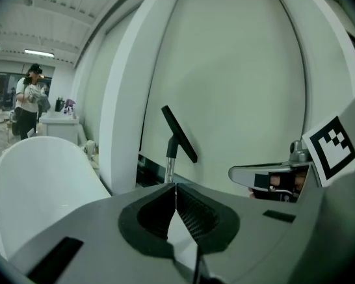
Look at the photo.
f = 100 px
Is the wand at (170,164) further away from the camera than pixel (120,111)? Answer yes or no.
No.
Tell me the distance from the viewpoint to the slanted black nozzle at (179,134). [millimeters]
368
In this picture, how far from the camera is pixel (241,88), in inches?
13.0
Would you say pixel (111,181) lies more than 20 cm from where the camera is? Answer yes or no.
Yes.
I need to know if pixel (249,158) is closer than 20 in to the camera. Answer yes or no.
Yes.
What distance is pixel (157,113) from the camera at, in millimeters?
531
